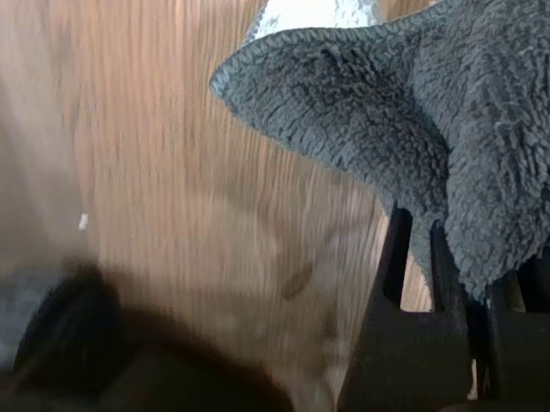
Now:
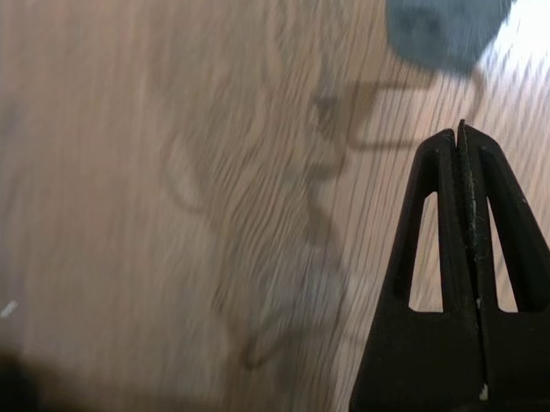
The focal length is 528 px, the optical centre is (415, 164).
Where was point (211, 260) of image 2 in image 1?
[255, 165]
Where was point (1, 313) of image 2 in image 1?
[78, 225]
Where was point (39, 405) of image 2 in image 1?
[118, 306]
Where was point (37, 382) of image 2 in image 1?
[114, 285]
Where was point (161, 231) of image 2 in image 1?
[208, 141]
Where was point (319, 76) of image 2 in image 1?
out of view
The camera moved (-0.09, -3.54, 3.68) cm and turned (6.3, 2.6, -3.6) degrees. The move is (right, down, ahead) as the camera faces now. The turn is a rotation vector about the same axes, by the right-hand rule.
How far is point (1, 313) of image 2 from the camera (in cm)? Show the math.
In image 1: (78, 225)
Lens distortion: too large to triangulate
Depth ≈ 44.5 cm
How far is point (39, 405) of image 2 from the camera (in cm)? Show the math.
In image 1: (118, 306)
Lens distortion: too large to triangulate
Depth ≈ 47.3 cm
